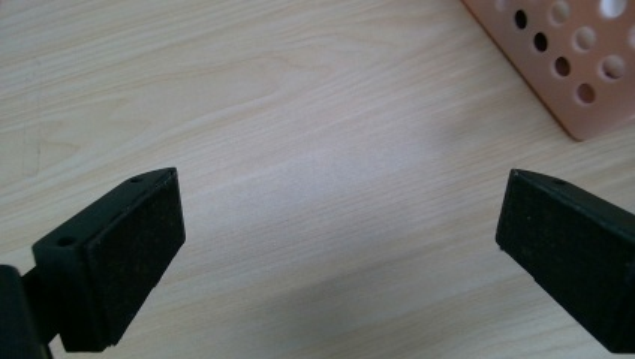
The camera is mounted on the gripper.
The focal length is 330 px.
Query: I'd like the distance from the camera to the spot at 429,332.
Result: Depth: 12.7 cm.
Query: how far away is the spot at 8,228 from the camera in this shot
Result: Somewhere near 16.5 cm.
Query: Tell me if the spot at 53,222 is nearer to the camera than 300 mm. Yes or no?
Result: Yes
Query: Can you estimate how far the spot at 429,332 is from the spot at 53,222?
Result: Straight line: 18.5 cm.
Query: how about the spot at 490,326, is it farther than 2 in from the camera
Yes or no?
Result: Yes
